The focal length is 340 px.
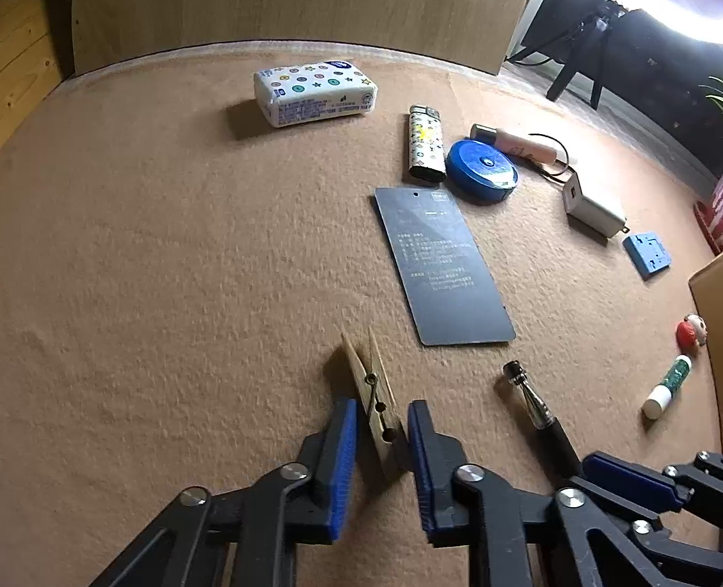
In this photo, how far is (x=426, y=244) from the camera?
171mm

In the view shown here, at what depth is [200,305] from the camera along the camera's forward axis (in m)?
0.138

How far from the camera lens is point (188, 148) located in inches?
7.24

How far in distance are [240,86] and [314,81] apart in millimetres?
83

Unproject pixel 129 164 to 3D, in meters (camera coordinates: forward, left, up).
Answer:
(0.173, 0.156, 0.090)

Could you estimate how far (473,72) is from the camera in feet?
1.046

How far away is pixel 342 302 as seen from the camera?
0.149 m

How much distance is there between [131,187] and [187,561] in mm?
200

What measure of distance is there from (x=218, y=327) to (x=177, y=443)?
53mm

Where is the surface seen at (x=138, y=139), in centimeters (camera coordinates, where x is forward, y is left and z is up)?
(18.5, 16.3, 11.5)

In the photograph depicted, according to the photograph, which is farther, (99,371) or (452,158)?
(452,158)

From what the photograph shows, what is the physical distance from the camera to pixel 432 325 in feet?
0.491

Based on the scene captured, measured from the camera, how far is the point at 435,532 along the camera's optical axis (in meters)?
0.059

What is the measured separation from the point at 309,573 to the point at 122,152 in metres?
0.270

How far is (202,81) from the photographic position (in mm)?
228

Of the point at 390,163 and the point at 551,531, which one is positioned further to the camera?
the point at 390,163

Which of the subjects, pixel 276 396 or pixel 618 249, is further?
pixel 618 249

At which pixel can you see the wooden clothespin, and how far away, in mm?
[372, 384], 128 mm
